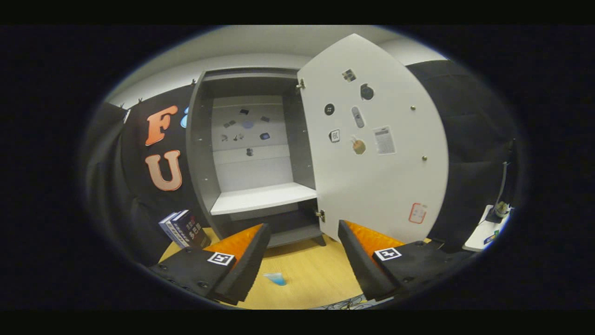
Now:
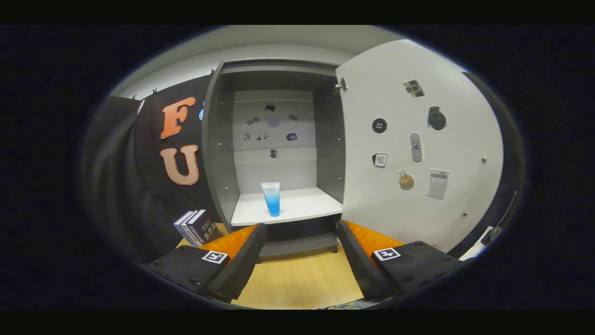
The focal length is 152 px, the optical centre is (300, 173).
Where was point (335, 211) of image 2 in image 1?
[309, 195]
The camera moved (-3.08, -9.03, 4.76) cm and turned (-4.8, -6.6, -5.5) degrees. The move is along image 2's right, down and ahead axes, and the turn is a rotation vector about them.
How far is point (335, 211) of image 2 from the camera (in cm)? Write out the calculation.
Match in image 1: (309, 195)
Lens distortion: too large to triangulate
Estimated depth ≈ 46.1 cm
